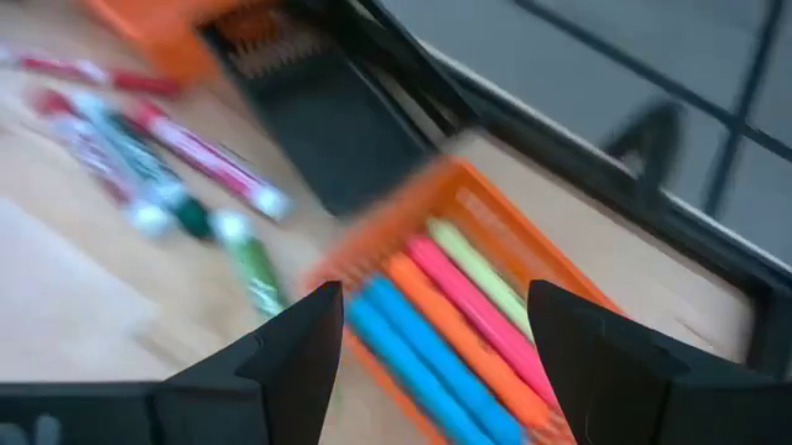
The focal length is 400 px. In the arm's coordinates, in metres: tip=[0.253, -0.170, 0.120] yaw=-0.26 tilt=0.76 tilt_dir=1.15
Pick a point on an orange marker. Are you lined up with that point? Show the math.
Orange marker: pixel (510, 388)
Where the gripper would land, going straight down: (384, 340)
Gap right in the picture: about 0.069 m
Gap up in the picture: about -0.024 m
Picture right, in the arm's axes = (cos(yaw), sin(yaw)) = (cos(-0.26), sin(-0.26)) = (0.966, -0.257)
Picture up, in the arm's axes = (-sin(yaw), cos(yaw)) = (0.257, 0.966)
Move = gap right * picture right + gap up * picture up = 0.069 * (0.966, -0.257) + (-0.024) * (0.257, 0.966) = (0.060, -0.041) m
Target = tip + move = (0.253, -0.170) + (0.060, -0.041) = (0.313, -0.211) m
Length of the move = sqrt(0.060^2 + (-0.041)^2) = 0.073 m
Lined up (within 0.02 m)? 0.073 >= 0.02, so no
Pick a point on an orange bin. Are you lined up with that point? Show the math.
Orange bin: pixel (449, 193)
Where the gripper would land, going straight down: (384, 340)
Gap right in the picture: about 0.035 m
Gap up in the picture: about 0.083 m
Picture right, in the arm's axes = (cos(yaw), sin(yaw)) = (cos(-0.26), sin(-0.26)) = (0.966, -0.257)
Picture up, in the arm's axes = (-sin(yaw), cos(yaw)) = (0.257, 0.966)
Move = gap right * picture right + gap up * picture up = 0.035 * (0.966, -0.257) + 0.083 * (0.257, 0.966) = (0.055, 0.071) m
Target = tip + move = (0.253, -0.170) + (0.055, 0.071) = (0.308, -0.099) m
Length of the move = sqrt(0.055^2 + 0.071^2) = 0.090 m
Lined up (within 0.02 m)? 0.090 >= 0.02, so no
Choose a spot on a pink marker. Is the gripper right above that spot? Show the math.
Pink marker: pixel (207, 158)
Where the gripper would land, going straight down: (384, 340)
Gap right in the picture: about -0.112 m
Gap up in the picture: about 0.106 m
Picture right, in the arm's axes = (cos(yaw), sin(yaw)) = (cos(-0.26), sin(-0.26)) = (0.966, -0.257)
Picture up, in the arm's axes = (-sin(yaw), cos(yaw)) = (0.257, 0.966)
Move = gap right * picture right + gap up * picture up = -0.112 * (0.966, -0.257) + 0.106 * (0.257, 0.966) = (-0.081, 0.131) m
Target = tip + move = (0.253, -0.170) + (-0.081, 0.131) = (0.172, -0.039) m
Length of the move = sqrt((-0.081)^2 + 0.131^2) = 0.154 m
Lined up (within 0.02 m)? 0.154 >= 0.02, so no
